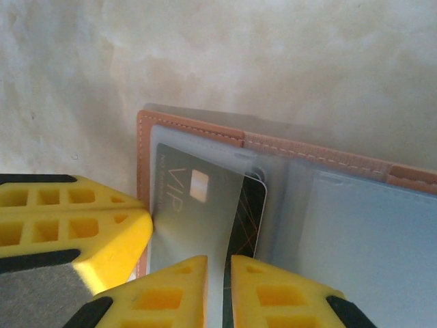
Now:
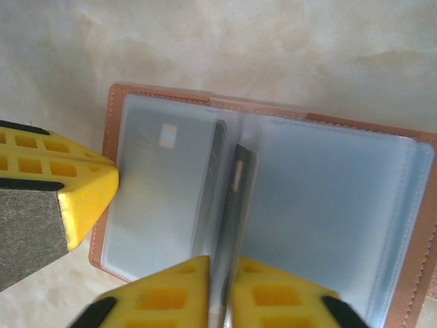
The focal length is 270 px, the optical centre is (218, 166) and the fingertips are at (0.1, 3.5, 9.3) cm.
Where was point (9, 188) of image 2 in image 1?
[16, 270]
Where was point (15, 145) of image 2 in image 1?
[35, 204]
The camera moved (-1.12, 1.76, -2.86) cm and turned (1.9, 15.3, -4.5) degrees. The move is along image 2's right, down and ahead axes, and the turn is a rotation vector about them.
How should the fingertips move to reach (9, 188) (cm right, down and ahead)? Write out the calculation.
Match in image 1: (16, 270)
Lens distortion: small
Without the rotation = (16, 270) rotated by (-1.9, -15.3, 4.5) degrees = (-146, 290)
Parallax in x = -146 − 9 = -155 px
Pixels from centre = -146 − 218 = -364 px
Depth = (focal length × move right − pixels from centre × move ahead) / parallax = (270 × (-1.12) − (-364) × (-2.86)) / (-155) = (-302.4 − 1041.04) / (-155) = -1343.44 / (-155) = 8.7 cm
Right of the camera = (x − centre x) × depth / focal length = (9 − 218) × 8.7 / 270 = -6.7 cm
Down from the camera = (y − centre y) × depth / focal length = (188 − 166) × 8.7 / 270 = 0.7 cm
Offset = (right, down, depth) − fingertips = (-6.7, 0.7, 8.7) − (0.1, 3.5, 9.3) = (-6.8, -2.8, -0.6) cm
Would closing now pinch that exact spot? no
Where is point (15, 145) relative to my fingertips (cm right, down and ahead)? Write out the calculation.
Match in image 1: (35, 204)
Lens distortion: small
Without the rotation = (35, 204) rotated by (-1.9, -15.3, 4.5) degrees = (-103, 203)
Parallax in x = -103 − 15 = -118 px
Pixels from centre = -103 − 218 = -321 px
Depth = (focal length × move right − pixels from centre × move ahead) / parallax = (270 × (-1.12) − (-321) × (-2.86)) / (-118) = (-302.4 − 918.06) / (-118) = -1220.46 / (-118) = 10.3 cm
Right of the camera ≈ -7.9 cm
Down from the camera ≈ -0.8 cm
Offset = (right, down, depth) − fingertips = (-7.9, -0.8, 10.3) − (0.1, 3.5, 9.3) = (-8.0, -4.3, 1.0) cm
Would closing now pinch that exact spot? no
